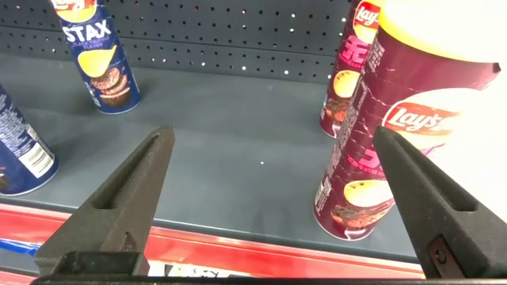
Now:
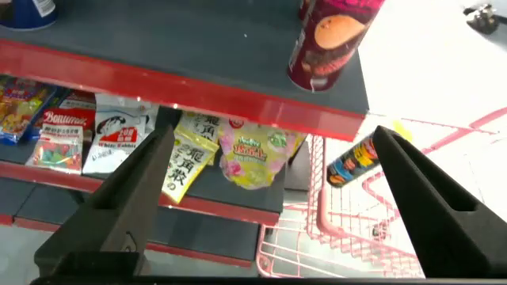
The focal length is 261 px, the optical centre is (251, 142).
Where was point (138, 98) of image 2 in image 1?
hidden
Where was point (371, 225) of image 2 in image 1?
out of view
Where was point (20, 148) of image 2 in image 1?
hidden
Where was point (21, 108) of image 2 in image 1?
hidden
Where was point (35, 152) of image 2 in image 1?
hidden
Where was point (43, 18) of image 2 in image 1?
[39, 179]
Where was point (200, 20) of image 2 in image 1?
[208, 146]
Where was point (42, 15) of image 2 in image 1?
[37, 176]
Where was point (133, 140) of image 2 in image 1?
hidden
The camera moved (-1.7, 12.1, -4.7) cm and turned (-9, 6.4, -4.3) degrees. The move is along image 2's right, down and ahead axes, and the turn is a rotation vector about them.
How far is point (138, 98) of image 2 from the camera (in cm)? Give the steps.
Match in image 1: hidden, so can't triangulate
Depth ≈ 31.5 cm
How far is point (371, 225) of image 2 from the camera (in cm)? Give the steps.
Match in image 1: out of view, so can't triangulate
Depth ≈ 120.5 cm
